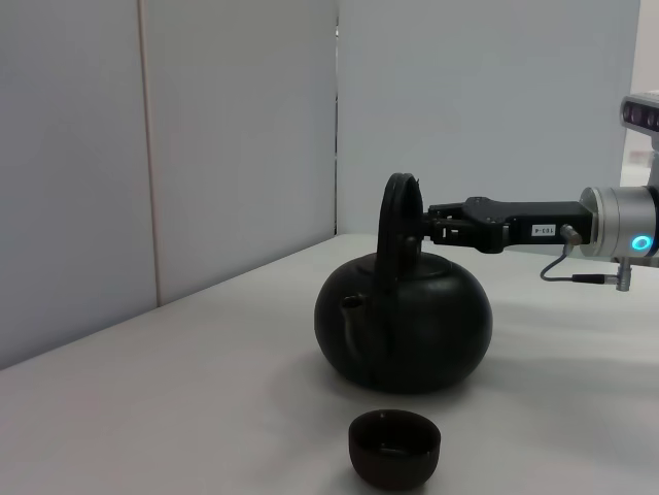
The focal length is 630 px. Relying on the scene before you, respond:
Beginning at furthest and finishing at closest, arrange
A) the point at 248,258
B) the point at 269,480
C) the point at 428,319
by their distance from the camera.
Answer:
the point at 248,258
the point at 428,319
the point at 269,480

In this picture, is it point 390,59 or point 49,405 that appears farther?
point 390,59

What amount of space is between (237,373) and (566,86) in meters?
0.572

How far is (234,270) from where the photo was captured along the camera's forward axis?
29.55 inches

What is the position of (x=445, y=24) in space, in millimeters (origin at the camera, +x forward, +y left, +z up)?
(842, -164, 301)

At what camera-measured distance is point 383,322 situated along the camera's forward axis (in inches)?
15.95

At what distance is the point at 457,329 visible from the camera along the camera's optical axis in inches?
16.33

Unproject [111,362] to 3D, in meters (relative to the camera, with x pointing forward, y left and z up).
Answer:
(0.508, 0.169, -0.091)

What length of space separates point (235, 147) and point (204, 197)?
7.7cm

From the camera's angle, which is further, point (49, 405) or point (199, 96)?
point (199, 96)

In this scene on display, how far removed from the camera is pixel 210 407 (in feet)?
1.419

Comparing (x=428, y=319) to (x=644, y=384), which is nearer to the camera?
(x=428, y=319)

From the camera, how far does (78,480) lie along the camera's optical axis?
0.354 meters

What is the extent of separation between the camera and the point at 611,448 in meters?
0.381

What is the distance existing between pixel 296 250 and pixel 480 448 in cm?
52.2

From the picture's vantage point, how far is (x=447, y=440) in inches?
15.36

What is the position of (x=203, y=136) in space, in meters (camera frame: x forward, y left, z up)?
(0.670, 0.127, 0.121)

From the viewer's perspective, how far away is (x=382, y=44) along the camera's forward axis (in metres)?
0.886

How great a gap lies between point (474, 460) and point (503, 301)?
30.8 centimetres

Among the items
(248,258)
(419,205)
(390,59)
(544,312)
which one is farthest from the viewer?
(390,59)

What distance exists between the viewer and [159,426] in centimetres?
41.0

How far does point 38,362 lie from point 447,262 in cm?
33.4

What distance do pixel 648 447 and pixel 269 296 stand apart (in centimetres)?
39.2
